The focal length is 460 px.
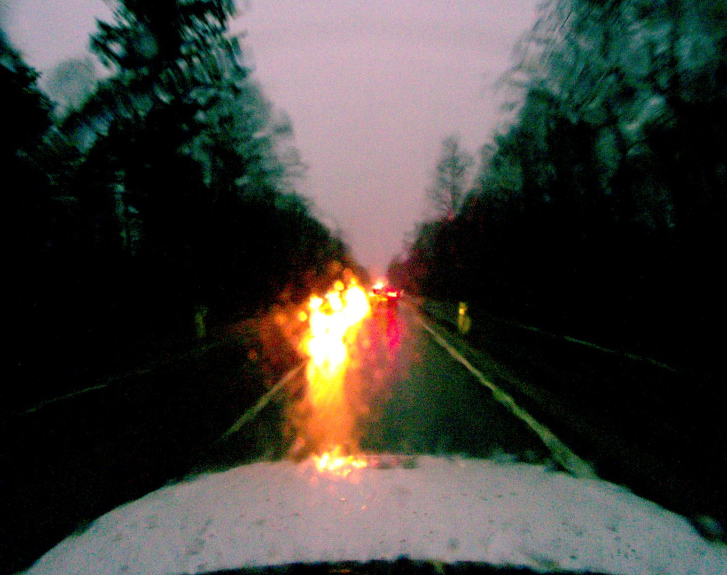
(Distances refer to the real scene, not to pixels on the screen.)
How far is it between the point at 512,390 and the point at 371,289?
18746mm

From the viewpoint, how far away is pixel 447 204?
54.2 meters

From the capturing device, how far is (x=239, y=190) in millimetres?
33360

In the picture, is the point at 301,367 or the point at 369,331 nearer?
the point at 301,367

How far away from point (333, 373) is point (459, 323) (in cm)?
828

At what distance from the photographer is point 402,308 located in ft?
82.3

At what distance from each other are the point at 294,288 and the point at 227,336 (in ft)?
151

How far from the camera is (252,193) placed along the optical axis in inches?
1286

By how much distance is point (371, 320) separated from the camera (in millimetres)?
25162

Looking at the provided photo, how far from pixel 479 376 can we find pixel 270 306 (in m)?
35.5

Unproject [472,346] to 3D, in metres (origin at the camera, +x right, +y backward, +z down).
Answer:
(2.76, -11.53, 1.47)

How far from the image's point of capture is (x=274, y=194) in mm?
33301

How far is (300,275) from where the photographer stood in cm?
6206

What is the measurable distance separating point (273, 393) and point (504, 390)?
337cm

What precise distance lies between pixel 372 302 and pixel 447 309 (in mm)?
10142

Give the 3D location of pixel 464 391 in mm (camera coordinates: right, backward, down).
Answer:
(1456, -6562, 1487)

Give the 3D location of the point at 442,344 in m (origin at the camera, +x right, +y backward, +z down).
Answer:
(2.14, -12.27, 1.52)

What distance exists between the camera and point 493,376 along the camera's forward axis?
7464mm

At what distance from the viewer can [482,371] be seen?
26.1 feet
